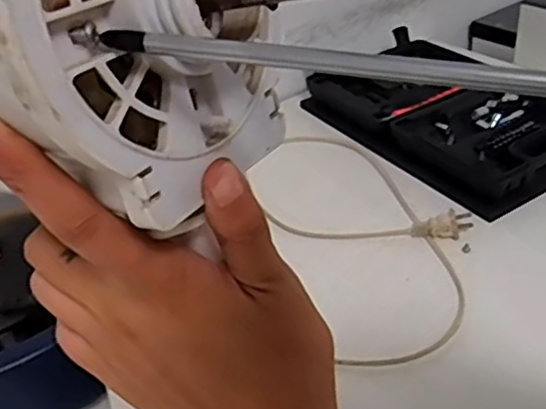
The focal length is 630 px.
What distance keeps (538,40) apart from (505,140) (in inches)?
11.57

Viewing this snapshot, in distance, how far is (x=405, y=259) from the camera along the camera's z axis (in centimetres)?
56.5

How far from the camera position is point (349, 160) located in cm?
71.3

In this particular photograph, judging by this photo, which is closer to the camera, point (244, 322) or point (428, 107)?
point (244, 322)

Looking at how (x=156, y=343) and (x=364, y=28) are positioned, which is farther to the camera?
(x=364, y=28)

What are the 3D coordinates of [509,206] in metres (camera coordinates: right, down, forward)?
(0.236, 0.003, 0.606)

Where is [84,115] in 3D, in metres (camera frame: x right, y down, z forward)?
(-0.047, -0.022, 0.162)

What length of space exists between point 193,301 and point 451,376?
30.8 cm

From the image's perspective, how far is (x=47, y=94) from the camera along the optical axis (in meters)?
0.153

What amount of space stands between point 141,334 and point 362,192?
477mm

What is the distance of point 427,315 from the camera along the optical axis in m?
0.509

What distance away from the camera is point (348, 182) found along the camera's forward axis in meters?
0.684

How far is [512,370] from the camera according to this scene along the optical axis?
46.2 cm

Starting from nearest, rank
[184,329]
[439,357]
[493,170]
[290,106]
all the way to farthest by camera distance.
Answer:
[184,329]
[439,357]
[493,170]
[290,106]

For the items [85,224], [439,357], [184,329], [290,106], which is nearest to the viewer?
[85,224]

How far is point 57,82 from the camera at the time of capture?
155 millimetres

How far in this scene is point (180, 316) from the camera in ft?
0.694

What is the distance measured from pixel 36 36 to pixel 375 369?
38.2cm

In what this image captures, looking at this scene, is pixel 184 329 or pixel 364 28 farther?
pixel 364 28

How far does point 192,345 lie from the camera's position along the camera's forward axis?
0.215 metres

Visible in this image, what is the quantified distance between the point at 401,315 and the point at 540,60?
574mm

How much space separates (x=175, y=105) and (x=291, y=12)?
72.1cm

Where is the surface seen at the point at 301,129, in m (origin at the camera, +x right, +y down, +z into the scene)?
(0.039, -0.098, 0.815)
